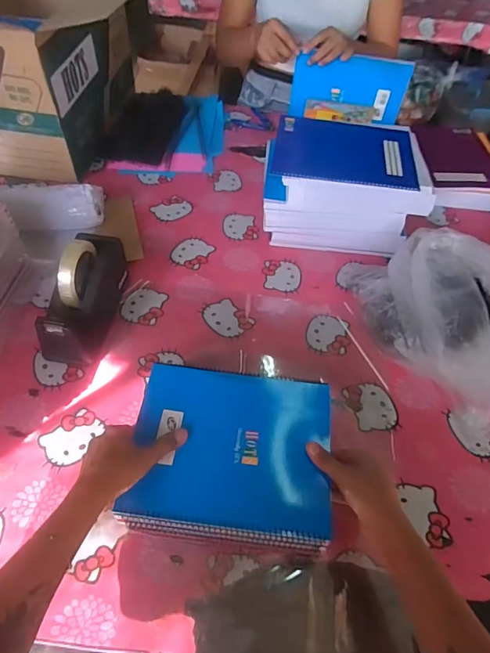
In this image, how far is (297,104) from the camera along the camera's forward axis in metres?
1.046

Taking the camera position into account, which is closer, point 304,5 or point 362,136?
point 362,136

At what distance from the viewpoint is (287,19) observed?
42.82 inches

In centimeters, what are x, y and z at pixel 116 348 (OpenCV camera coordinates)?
(-20.7, 3.5, 70.2)

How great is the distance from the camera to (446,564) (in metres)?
0.543

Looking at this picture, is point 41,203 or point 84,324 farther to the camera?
point 41,203

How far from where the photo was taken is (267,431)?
0.560 meters

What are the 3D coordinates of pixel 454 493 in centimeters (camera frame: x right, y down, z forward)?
(28.3, 22.6, 59.0)

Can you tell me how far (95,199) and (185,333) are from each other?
0.338 metres

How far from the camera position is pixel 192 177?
1.009m

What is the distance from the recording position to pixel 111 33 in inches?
40.49

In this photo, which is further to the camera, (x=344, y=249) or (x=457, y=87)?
(x=457, y=87)

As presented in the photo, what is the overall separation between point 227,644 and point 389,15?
1331 millimetres

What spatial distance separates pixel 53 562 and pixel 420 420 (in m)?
0.512

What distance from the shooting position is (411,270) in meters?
0.711

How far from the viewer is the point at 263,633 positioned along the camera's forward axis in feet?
1.593

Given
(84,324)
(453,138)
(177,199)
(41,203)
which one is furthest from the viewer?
(453,138)

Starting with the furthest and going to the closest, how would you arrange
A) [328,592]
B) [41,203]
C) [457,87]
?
[457,87] > [41,203] > [328,592]

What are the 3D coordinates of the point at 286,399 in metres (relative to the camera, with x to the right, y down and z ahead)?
(0.056, 0.098, 0.582)

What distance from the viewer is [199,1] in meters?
1.889

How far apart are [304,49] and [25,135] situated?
0.620 metres

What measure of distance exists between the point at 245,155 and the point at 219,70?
5.176 feet

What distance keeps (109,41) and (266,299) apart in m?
0.761
